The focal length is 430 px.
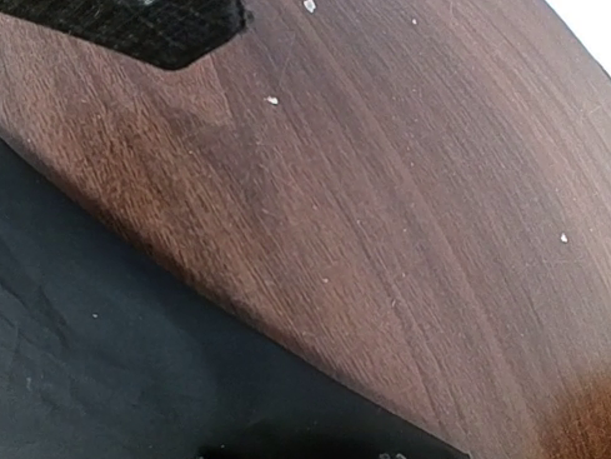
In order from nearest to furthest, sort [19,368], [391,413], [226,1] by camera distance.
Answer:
[226,1]
[19,368]
[391,413]

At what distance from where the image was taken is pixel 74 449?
0.083 meters

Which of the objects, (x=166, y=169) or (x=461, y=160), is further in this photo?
(x=461, y=160)

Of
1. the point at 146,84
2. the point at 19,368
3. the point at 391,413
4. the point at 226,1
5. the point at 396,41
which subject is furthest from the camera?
the point at 396,41

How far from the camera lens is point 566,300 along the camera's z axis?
0.138m

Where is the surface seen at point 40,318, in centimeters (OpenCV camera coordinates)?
(-6.7, 2.2, 9.1)

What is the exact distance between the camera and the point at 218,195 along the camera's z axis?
11.9cm

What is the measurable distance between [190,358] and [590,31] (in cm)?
28.8

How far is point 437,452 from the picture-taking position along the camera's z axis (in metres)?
0.106

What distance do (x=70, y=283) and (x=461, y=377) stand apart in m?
0.115

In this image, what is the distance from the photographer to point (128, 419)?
89 millimetres

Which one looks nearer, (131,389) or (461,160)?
(131,389)

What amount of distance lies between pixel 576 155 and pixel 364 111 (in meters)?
0.109

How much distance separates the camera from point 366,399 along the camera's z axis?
106 mm

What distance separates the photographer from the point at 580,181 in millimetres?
163

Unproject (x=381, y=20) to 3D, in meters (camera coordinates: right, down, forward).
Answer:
(0.033, -0.089, 0.164)

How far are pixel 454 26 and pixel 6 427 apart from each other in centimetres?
22.6

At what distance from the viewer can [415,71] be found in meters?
0.157

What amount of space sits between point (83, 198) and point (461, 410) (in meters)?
0.128

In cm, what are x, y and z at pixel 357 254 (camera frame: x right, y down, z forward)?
(1.5, 0.7, 12.3)

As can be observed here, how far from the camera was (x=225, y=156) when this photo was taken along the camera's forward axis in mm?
124

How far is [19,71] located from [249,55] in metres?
0.083

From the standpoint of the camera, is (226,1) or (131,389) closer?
(226,1)
